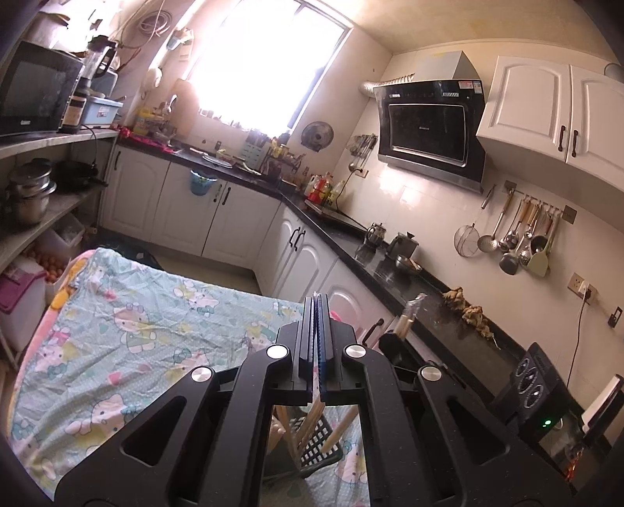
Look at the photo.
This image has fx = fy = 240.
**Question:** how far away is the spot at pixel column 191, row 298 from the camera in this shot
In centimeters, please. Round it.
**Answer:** 52 centimeters or so.

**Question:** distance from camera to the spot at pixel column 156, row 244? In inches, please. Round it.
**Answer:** I'd say 57 inches.

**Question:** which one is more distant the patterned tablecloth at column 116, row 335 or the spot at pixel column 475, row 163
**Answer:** The spot at pixel column 475, row 163 is farther.

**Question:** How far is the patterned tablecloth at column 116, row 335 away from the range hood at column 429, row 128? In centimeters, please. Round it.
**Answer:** About 159 centimeters apart.

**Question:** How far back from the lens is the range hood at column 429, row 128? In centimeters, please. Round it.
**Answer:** It's about 115 centimeters away.

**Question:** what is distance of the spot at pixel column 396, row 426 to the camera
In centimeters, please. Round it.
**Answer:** 5 centimeters, roughly.

